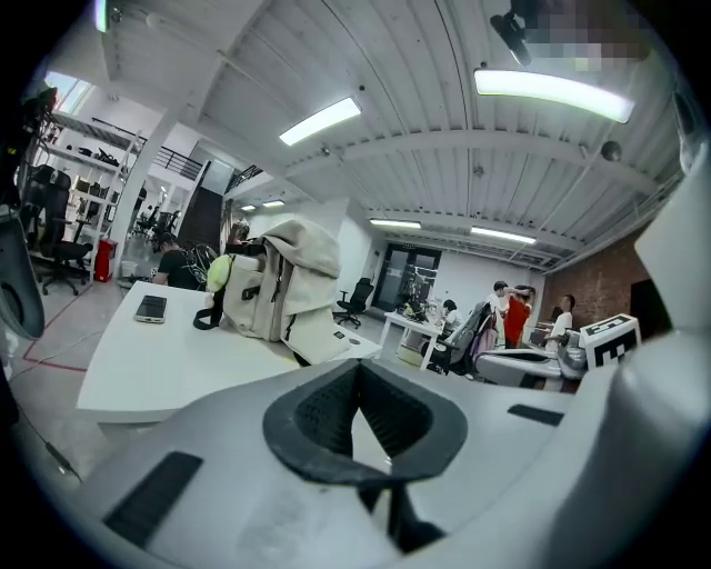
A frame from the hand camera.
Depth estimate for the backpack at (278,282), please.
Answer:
1.3 ft
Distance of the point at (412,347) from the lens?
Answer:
7.8 ft
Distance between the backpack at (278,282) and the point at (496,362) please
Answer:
1.5 ft
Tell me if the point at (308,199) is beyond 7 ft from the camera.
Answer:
yes
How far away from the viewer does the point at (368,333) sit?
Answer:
11.1 ft
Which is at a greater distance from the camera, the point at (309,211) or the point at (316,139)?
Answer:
the point at (309,211)
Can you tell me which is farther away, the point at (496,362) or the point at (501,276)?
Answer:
the point at (501,276)
